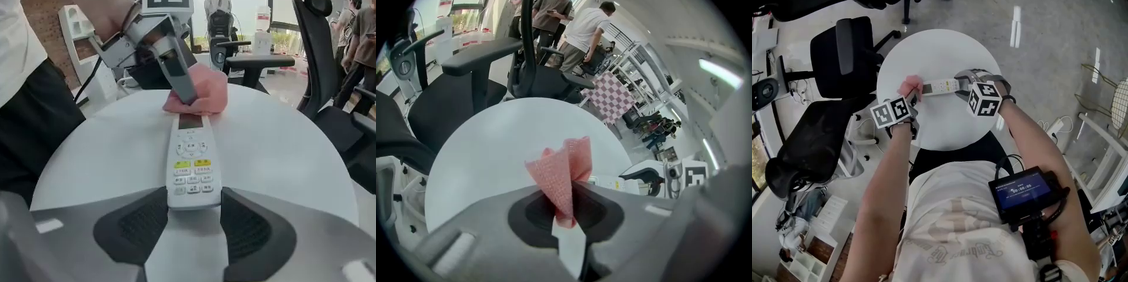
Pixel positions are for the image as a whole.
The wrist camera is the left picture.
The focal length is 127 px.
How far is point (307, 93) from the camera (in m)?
0.50
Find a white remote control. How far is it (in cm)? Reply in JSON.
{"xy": [193, 158], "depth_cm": 12.6}
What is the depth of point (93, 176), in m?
0.14
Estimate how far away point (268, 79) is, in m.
2.18
